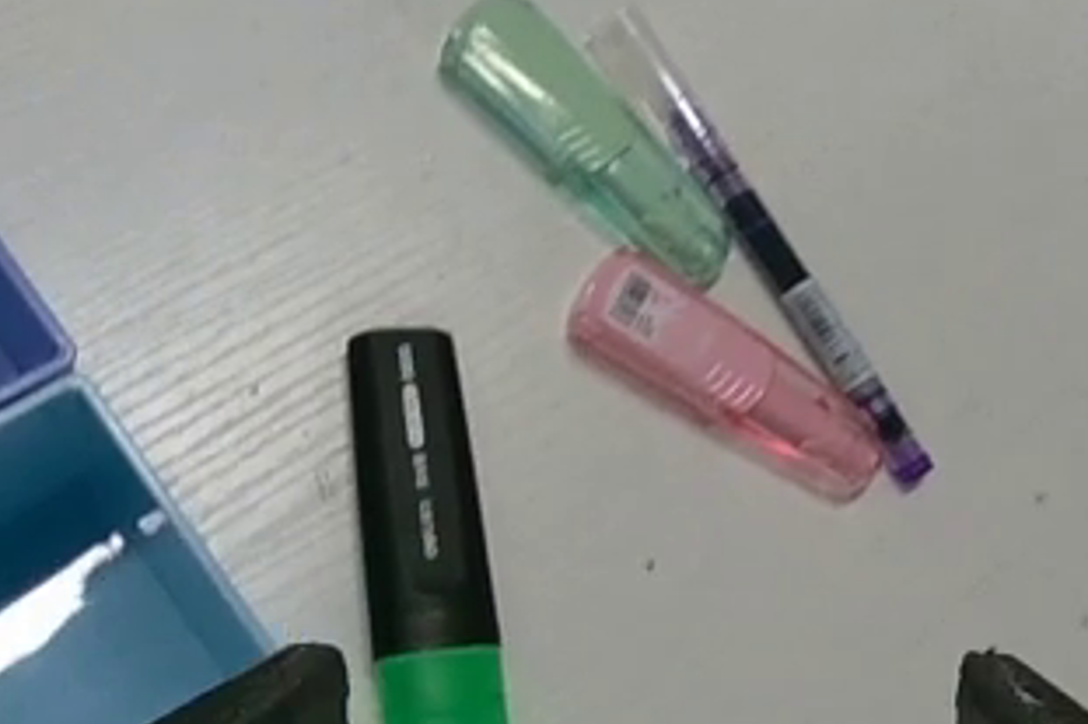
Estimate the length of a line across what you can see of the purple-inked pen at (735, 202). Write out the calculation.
Real size ≈ 14.1 cm
Opposite edges: (610, 25), (928, 472)
Size in the image = √((928 - 610)² + (472 - 25)²) = 549 px
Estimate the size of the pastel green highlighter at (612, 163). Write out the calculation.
Real size ≈ 8.5 cm
Opposite edges: (466, 17), (719, 269)
Size in the image = √((719 - 466)² + (269 - 17)²) = 357 px
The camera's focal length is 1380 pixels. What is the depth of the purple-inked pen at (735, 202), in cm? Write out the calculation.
Distance from the camera = focal length · real size / size in the image = 1380 · 14.1 / 549 = 35.4 cm
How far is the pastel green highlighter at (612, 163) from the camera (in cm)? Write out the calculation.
Distance from the camera = focal length · real size / size in the image = 1380 · 8.5 / 357 = 32.9 cm
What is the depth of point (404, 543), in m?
0.292
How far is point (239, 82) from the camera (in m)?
0.313
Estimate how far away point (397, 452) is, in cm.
29.6
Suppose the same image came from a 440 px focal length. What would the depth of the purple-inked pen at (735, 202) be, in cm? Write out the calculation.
Distance from the camera = focal length · real size / size in the image = 440 · 14.1 / 549 = 11.3 cm
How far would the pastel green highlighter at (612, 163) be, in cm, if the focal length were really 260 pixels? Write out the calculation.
Distance from the camera = focal length · real size / size in the image = 260 · 8.5 / 357 = 6.2 cm
